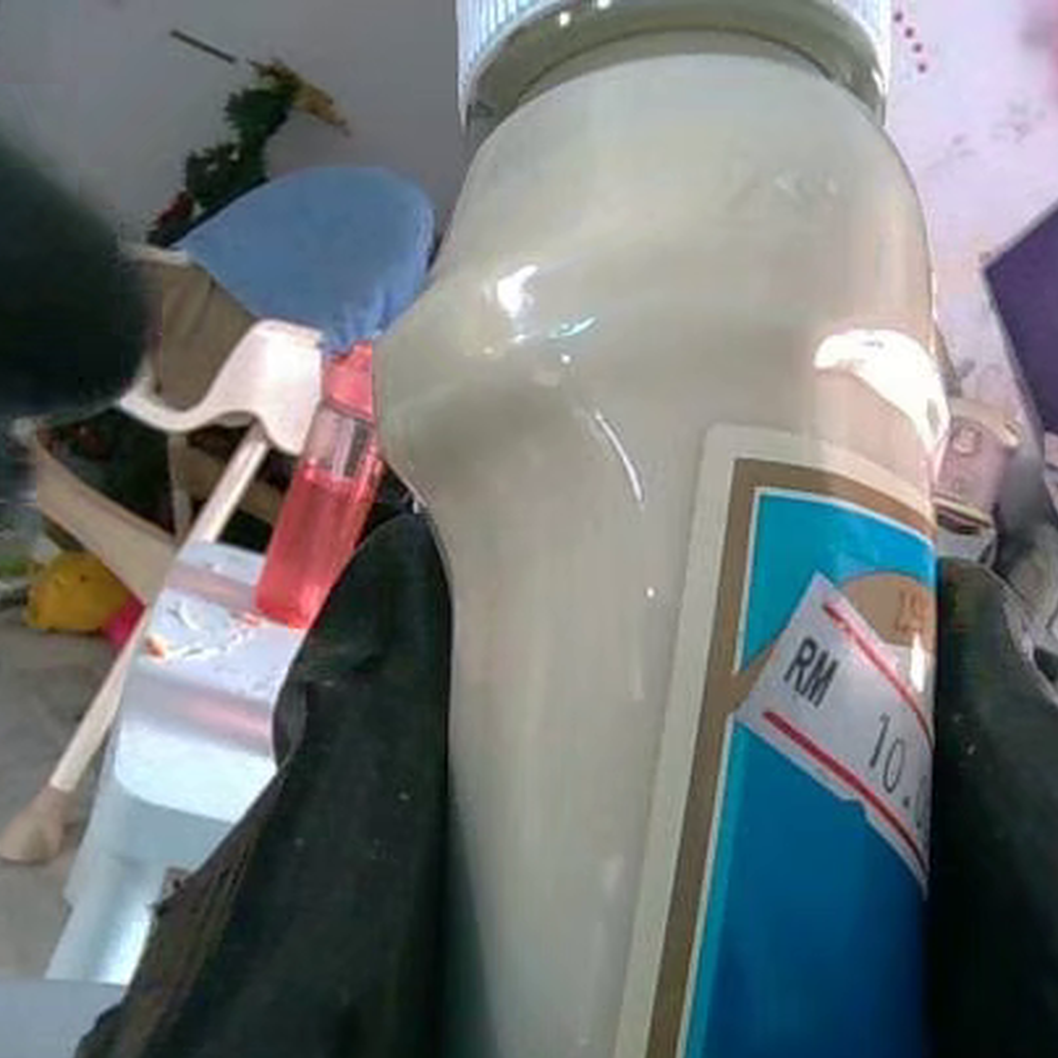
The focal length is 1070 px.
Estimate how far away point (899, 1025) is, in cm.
6.4
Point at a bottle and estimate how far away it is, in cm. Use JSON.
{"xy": [666, 412], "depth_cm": 6.6}
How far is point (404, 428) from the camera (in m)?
0.08
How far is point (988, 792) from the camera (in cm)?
6.8
